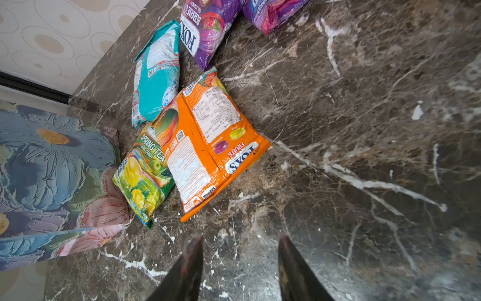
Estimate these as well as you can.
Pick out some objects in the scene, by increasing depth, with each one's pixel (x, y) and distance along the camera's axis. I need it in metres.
- purple candy bag: [267, 16], 0.194 m
- orange candy bag: [205, 141], 0.194 m
- purple candy bag: [204, 24], 0.229 m
- green candy bag: [144, 177], 0.246 m
- teal candy bag: [156, 79], 0.273 m

